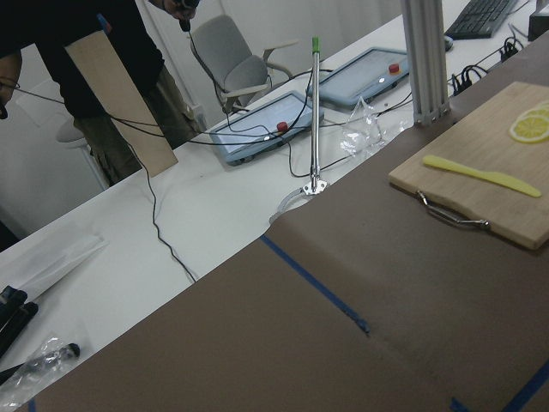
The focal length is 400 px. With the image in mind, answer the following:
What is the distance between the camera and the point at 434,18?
627 millimetres

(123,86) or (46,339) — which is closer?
(46,339)

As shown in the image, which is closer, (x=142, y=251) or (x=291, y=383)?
(x=291, y=383)

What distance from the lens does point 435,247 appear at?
54.9 cm

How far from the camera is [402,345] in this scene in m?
0.453

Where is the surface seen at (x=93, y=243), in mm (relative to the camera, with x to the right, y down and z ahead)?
(-467, 90, 1026)

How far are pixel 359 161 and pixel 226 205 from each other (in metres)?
0.337

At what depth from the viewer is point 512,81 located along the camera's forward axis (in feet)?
2.633

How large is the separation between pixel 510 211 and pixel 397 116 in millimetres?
542

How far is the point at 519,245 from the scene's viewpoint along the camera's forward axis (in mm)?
509

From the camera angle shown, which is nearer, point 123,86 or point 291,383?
point 291,383

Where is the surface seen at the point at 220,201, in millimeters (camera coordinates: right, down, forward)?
(-140, -18, 1014)

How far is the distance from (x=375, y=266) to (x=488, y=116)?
387 millimetres

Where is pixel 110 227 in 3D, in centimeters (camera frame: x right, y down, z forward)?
(-45.0, 5.1, 109.1)

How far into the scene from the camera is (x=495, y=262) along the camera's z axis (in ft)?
1.648

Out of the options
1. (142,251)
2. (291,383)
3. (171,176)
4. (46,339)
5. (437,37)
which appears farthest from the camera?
(171,176)

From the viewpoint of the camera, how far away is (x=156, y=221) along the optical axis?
101.7cm

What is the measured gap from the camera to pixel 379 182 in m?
0.713

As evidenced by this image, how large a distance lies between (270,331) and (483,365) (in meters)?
0.247

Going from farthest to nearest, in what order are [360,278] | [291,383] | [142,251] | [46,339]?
1. [142,251]
2. [46,339]
3. [360,278]
4. [291,383]

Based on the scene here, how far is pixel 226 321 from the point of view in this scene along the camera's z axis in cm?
55.7

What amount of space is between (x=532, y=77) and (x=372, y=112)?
0.364 m

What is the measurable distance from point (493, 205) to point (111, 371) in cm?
57.7
